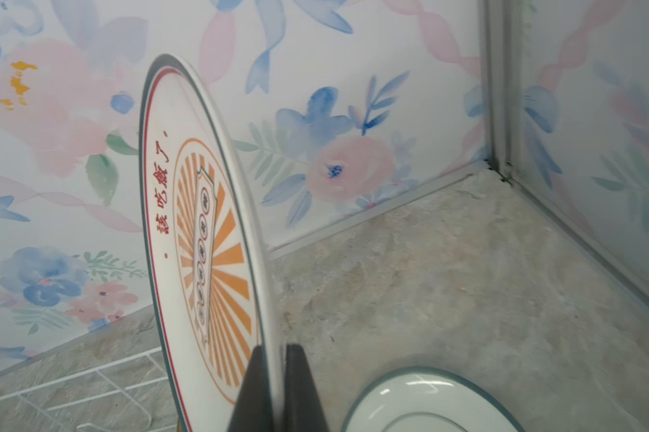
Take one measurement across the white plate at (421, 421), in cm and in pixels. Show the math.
True size ≈ 16.0 cm
Opposite edges: (346, 418), (513, 418)
Size in the image = 513 - 346 = 167 px
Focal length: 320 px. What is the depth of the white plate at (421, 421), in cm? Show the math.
Depth = focal length × true size / size in the image = 320 × 16.0 / 167 = 30.7 cm
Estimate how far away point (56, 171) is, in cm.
48.0
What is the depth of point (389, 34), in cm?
42.5
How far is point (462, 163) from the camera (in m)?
0.554
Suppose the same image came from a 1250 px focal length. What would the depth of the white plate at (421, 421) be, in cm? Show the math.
Depth = focal length × true size / size in the image = 1250 × 16.0 / 167 = 119.8 cm
